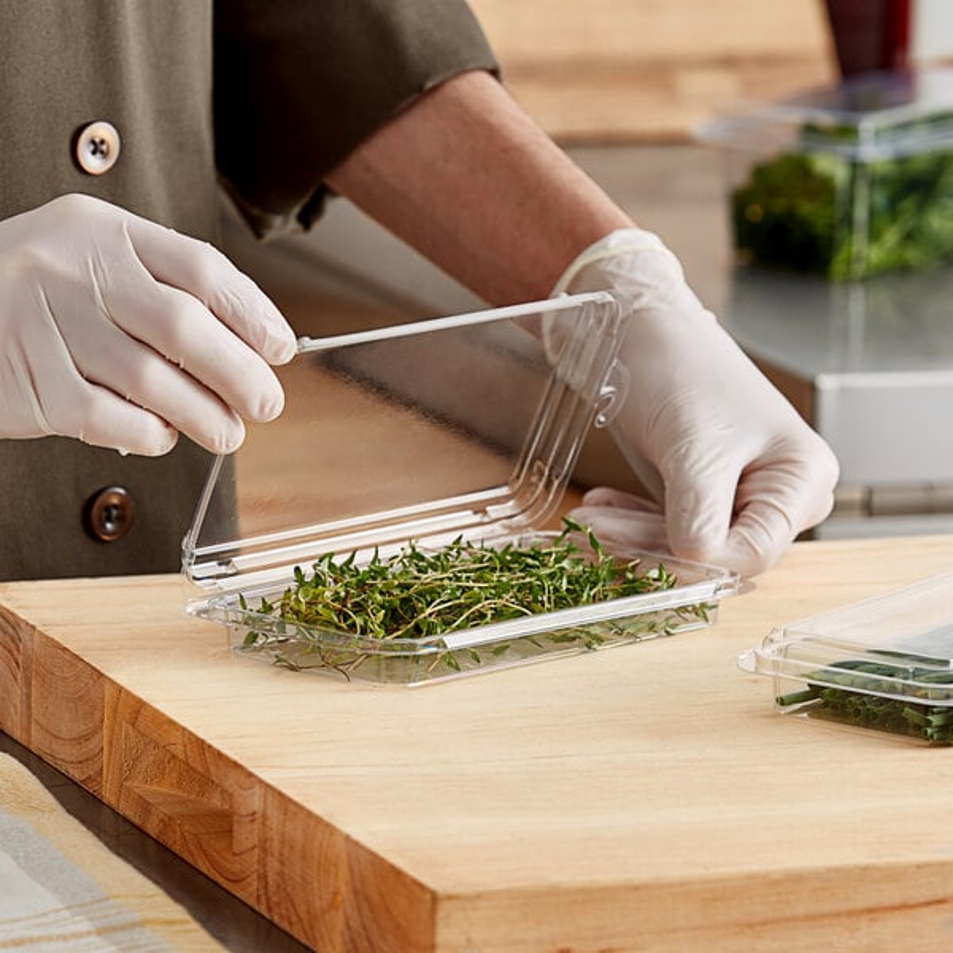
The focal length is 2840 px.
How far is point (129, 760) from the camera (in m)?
0.83
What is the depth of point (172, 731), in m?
0.81
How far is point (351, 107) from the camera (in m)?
1.12
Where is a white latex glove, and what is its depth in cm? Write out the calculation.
Location: (698, 423)
Edges: (609, 235), (764, 566)
Apparent span = √((764 - 609)² + (566 - 235)²) = 365 px
True span ≈ 13.0 cm
Depth = focal length · true span / apparent span = 2840 · 13.0 / 365 = 101.2 cm
